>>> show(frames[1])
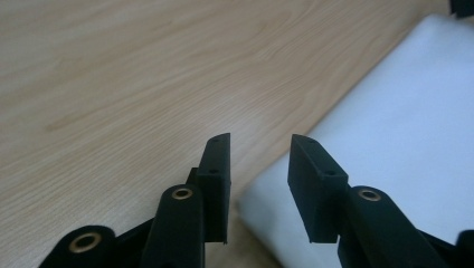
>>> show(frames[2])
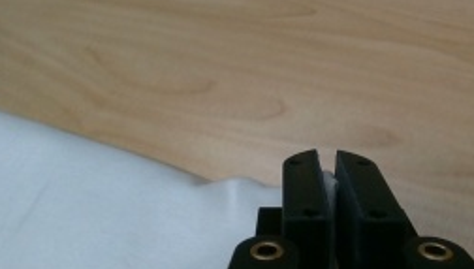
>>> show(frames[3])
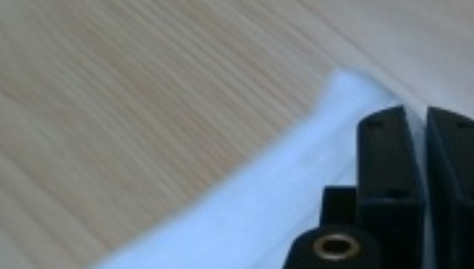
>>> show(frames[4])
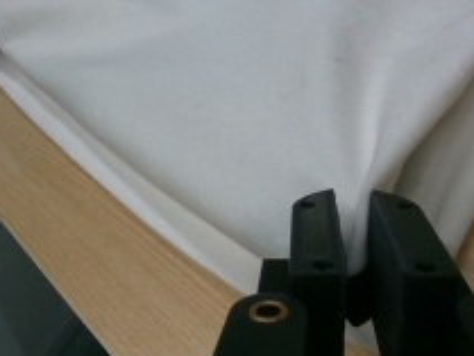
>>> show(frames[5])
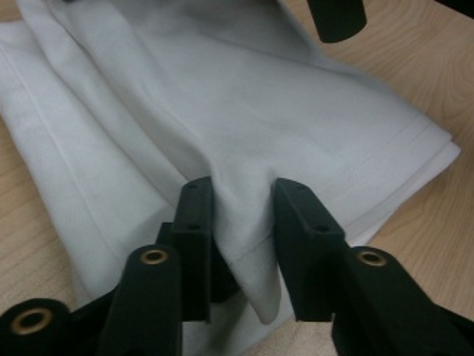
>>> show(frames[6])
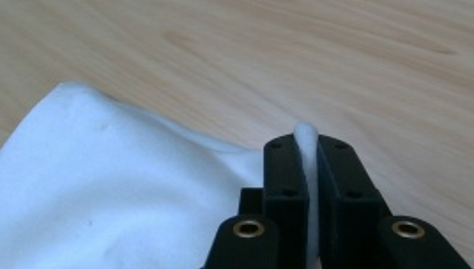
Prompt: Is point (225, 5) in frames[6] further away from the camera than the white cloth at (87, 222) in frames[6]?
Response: yes

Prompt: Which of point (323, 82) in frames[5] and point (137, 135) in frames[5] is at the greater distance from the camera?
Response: point (323, 82) in frames[5]

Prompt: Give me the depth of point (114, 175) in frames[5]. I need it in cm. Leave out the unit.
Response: 11

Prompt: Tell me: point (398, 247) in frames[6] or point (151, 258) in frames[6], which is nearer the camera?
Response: point (398, 247) in frames[6]

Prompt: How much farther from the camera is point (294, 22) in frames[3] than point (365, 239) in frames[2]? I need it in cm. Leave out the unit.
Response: 11

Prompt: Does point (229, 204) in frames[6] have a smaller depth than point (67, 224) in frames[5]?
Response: no

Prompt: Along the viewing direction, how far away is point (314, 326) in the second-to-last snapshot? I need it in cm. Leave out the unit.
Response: 11

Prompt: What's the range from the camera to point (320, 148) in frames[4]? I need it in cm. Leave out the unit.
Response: 15

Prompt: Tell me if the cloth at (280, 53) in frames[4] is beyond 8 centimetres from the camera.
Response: yes

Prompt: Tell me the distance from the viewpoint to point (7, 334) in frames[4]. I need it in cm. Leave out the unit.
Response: 41

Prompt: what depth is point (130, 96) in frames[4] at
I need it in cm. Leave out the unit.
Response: 22

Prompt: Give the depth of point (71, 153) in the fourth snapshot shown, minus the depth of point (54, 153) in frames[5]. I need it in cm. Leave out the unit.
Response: 13

